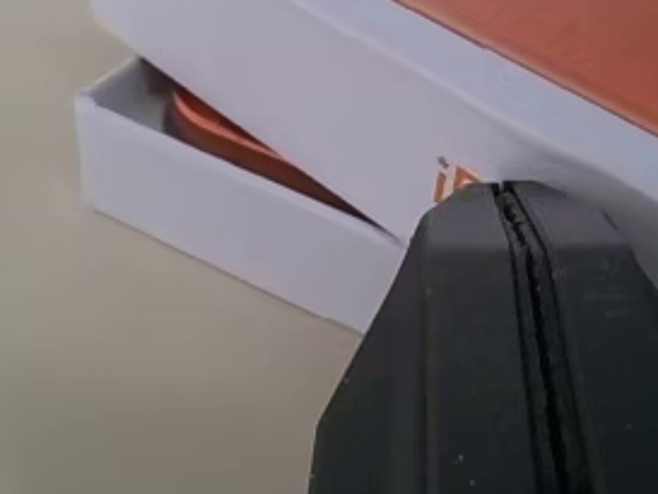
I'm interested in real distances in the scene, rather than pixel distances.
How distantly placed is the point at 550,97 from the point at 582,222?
23 mm

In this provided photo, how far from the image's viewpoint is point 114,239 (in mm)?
156

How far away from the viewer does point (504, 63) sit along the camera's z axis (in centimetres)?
11.0

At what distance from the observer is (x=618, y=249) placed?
0.080 m

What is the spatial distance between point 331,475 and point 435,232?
0.086 feet

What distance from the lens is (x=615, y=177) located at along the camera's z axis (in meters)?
0.095

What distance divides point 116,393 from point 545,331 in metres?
0.079

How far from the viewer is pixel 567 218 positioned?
0.088m

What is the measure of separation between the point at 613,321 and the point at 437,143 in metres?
0.046

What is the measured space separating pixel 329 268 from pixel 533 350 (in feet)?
0.232

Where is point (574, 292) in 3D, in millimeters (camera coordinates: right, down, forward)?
(19, 4, 73)

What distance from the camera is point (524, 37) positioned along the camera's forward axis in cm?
11.5

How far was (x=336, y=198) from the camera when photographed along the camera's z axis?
0.439 feet

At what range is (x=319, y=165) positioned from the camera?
0.129 metres

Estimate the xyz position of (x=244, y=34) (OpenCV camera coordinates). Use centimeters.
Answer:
(-1.1, -2.9, 12.7)

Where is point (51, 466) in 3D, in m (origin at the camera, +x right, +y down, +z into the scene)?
(-0.034, 0.027, 0.124)

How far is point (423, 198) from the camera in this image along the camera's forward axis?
0.384 feet
